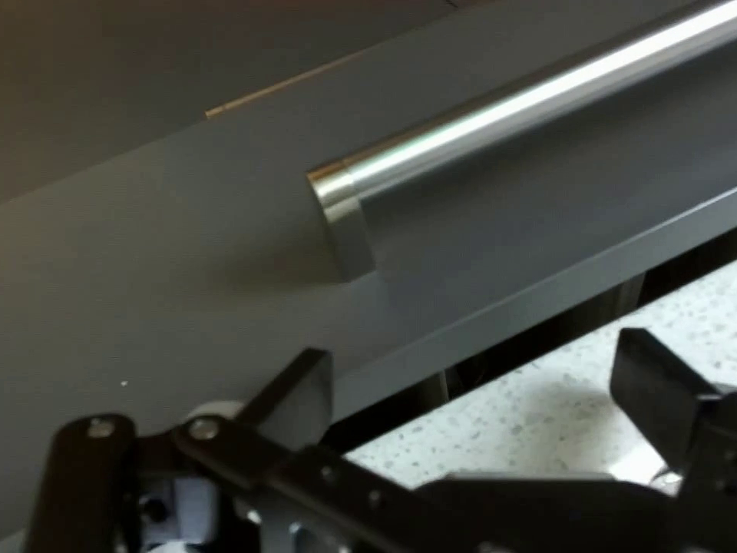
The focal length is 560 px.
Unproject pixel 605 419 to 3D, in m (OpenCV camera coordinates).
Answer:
(0.068, 0.041, 0.165)

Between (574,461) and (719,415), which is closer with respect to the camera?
(719,415)

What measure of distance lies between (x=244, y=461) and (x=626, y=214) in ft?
0.468

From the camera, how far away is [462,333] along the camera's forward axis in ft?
0.563

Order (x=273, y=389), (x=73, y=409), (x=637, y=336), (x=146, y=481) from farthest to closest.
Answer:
1. (x=73, y=409)
2. (x=637, y=336)
3. (x=273, y=389)
4. (x=146, y=481)

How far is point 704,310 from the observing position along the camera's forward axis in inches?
7.20

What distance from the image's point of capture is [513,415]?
172 millimetres

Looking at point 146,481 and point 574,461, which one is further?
point 574,461

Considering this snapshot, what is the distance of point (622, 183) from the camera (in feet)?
0.626

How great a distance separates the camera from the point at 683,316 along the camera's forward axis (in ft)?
0.601

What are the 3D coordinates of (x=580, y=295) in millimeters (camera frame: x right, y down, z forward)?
(67, 6, 181)

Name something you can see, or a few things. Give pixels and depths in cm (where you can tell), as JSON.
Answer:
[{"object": "drawer", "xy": [225, 306], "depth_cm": 18.8}, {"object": "handle", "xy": [548, 100]}]

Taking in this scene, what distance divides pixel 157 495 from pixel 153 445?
1.6 centimetres

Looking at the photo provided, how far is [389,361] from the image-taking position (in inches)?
6.58

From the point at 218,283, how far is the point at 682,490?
15.2 cm

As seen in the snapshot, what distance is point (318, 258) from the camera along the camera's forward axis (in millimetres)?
194

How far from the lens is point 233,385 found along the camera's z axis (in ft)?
0.554

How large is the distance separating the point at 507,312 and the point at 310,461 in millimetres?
99
